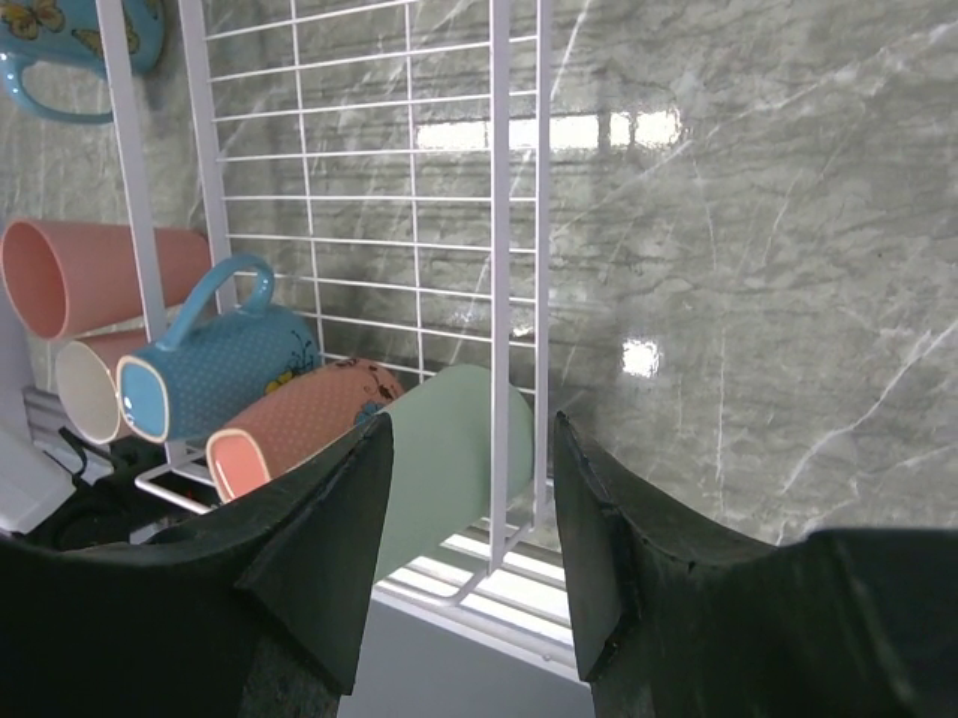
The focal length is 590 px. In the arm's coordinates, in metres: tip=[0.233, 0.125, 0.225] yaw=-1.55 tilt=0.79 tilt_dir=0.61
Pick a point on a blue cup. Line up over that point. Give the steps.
Blue cup: pixel (190, 380)
Spot straight below the gripper: (674, 308)
Error right in the picture ≈ -0.239 m
Error up in the picture ≈ -0.041 m
Picture right, in the arm's axes = (cos(yaw), sin(yaw)) = (cos(-1.55), sin(-1.55)) = (0.021, -1.000)
Picture up, in the arm's axes = (-sin(yaw), cos(yaw)) = (1.000, 0.021)
Move = error right * picture right + error up * picture up = -0.239 * (0.021, -1.000) + (-0.041) * (1.000, 0.021) = (-0.046, 0.238) m
Target = tip + move = (0.233, 0.125) + (-0.046, 0.238) = (0.187, 0.363) m
Distance to move = sqrt((-0.046)^2 + 0.238^2) = 0.242 m
Lined up before moving (within 0.02 m)? 0.242 >= 0.02, so no
